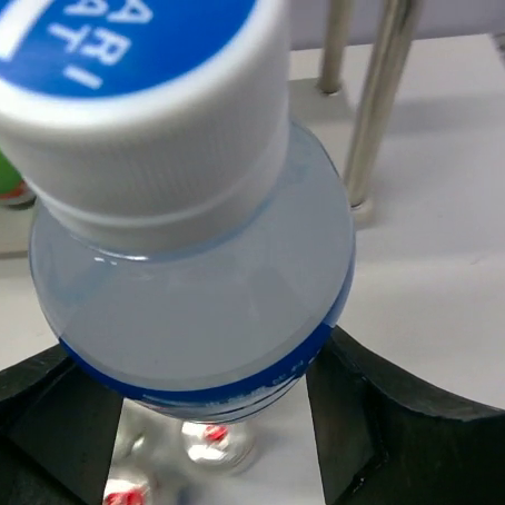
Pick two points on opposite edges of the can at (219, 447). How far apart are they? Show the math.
Actual span: about 4.7 cm
Edges: (182, 447), (254, 447)
Span in the image = 254 - 182 = 72 px
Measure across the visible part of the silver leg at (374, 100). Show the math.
Actual span: about 2.3 cm
Edges: (361, 97), (392, 105)
Span in the image = sqrt((392 - 361)^2 + (105 - 97)^2) = 32 px
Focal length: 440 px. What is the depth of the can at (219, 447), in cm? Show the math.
Depth = focal length * actual span / span in the image = 440 * 4.7 / 72 = 28.7 cm
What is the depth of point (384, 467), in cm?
6.6
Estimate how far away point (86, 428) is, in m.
0.105
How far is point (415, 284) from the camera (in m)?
0.466
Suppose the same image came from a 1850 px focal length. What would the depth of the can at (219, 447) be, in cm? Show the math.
Depth = focal length * actual span / span in the image = 1850 * 4.7 / 72 = 120.8 cm
